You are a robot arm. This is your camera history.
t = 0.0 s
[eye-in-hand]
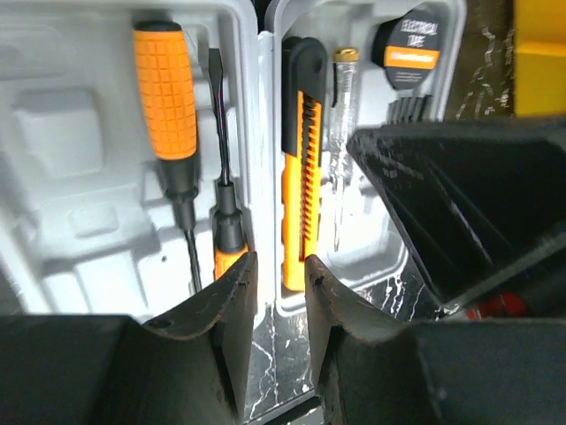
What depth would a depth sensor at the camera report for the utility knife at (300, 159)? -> 0.193 metres
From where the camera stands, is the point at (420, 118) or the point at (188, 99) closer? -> The point at (188, 99)
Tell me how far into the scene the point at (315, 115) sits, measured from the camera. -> 0.184 metres
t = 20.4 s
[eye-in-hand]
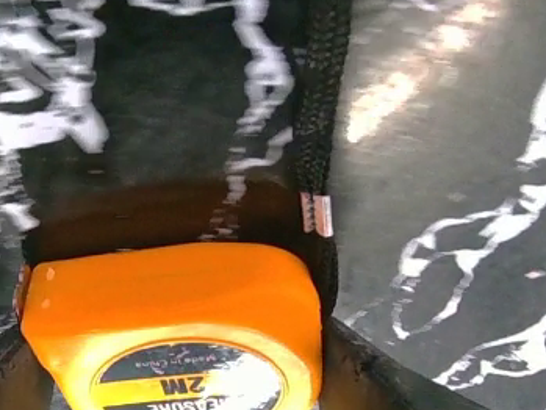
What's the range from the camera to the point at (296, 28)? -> 0.099 metres
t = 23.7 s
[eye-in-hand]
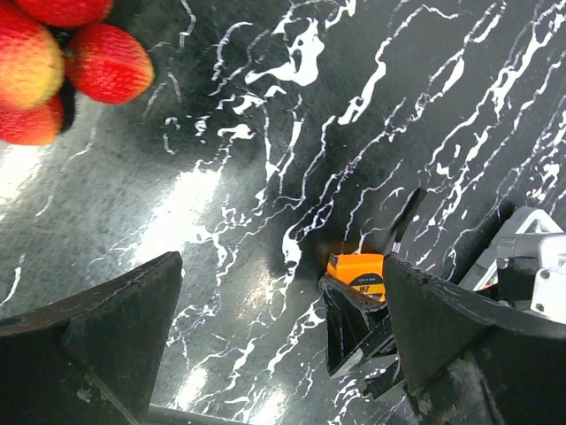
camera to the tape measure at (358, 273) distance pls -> 0.286 metres
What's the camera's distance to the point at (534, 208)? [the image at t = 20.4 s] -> 0.133 metres
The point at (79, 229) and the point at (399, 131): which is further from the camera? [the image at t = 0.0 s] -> The point at (79, 229)
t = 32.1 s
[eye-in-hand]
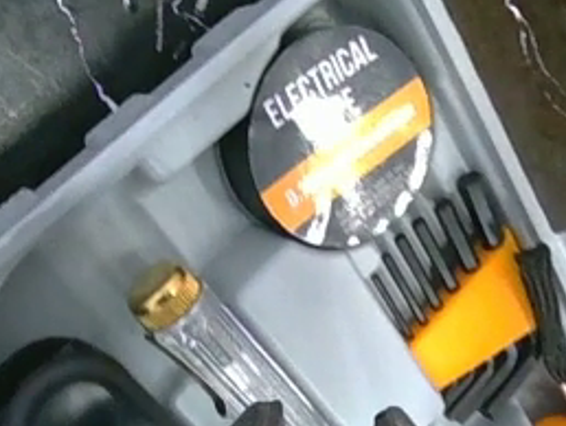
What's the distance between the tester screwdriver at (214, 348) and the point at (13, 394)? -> 0.037 metres
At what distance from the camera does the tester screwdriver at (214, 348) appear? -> 0.162 metres
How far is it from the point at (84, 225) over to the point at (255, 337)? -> 0.039 metres
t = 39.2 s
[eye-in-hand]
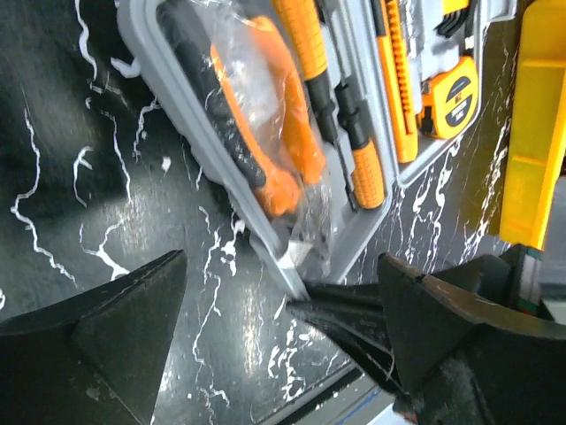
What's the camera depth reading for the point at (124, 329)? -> 0.093 metres
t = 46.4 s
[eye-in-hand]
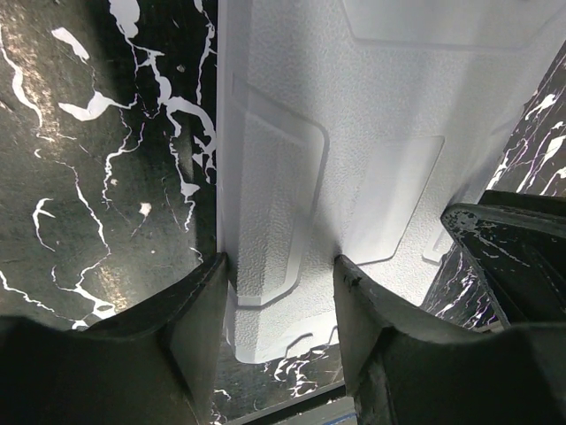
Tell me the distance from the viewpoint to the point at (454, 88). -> 0.111 metres
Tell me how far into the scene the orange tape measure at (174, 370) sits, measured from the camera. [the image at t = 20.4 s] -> 0.124 metres
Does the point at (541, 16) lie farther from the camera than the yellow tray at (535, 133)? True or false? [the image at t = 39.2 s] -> False
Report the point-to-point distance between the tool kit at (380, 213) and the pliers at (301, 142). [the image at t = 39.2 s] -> 0.116 metres
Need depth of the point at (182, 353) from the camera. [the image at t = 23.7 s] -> 0.279 metres
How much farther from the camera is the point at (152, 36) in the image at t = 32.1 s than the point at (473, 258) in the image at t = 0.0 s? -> 0.049 metres
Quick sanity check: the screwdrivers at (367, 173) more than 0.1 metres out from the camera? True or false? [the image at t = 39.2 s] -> True
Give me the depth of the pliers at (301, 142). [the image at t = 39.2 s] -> 0.173 metres
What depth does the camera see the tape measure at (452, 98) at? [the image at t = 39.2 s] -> 0.268 metres
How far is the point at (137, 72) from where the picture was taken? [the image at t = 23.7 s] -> 0.168 metres
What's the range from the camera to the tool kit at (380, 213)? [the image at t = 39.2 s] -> 0.262 metres
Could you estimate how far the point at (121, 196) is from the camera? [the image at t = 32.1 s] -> 0.165 metres
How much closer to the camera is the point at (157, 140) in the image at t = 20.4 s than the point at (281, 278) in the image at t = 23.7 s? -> 0.175 metres
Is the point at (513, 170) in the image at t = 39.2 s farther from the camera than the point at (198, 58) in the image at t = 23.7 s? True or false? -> True
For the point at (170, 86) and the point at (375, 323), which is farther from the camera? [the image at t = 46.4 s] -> The point at (170, 86)
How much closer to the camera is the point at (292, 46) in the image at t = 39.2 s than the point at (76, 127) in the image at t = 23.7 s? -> 0.026 metres
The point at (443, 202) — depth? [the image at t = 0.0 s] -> 0.121 metres
